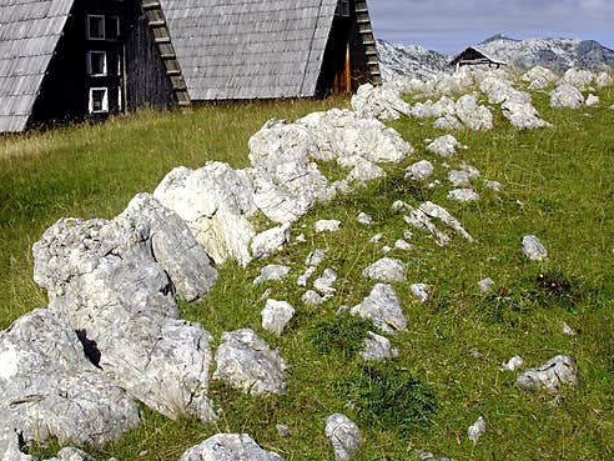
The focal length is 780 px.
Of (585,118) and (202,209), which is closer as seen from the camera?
(202,209)

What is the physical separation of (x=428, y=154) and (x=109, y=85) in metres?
11.8

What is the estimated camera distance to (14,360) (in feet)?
20.3

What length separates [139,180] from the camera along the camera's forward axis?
39.9 feet

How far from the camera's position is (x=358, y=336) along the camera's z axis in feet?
22.1

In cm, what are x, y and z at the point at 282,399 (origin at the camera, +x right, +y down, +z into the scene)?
(-20, 131, 620)

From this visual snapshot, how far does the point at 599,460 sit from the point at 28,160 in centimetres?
1108

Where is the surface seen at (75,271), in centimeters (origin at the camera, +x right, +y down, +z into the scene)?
(-218, 39, 727)

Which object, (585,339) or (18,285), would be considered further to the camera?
(18,285)

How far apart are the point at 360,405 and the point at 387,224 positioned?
274 centimetres

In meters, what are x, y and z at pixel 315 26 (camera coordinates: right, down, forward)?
(0.26, -6.66, 25.37)

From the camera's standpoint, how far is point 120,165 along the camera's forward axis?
43.2ft

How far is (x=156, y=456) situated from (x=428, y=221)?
153 inches

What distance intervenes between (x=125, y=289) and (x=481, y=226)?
3.84 metres

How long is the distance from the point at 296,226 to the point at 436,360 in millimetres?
2534

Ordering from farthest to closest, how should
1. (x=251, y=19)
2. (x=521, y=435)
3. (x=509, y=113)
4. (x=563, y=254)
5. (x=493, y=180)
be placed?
(x=251, y=19)
(x=509, y=113)
(x=493, y=180)
(x=563, y=254)
(x=521, y=435)

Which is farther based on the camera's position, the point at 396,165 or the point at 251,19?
the point at 251,19

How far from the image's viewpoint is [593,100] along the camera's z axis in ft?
42.2

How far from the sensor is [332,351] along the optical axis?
6.60 metres

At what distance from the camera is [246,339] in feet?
21.7

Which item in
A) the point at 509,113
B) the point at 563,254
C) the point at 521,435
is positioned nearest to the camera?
the point at 521,435

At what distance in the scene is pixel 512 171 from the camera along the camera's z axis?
9853 mm

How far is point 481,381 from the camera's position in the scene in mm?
6352
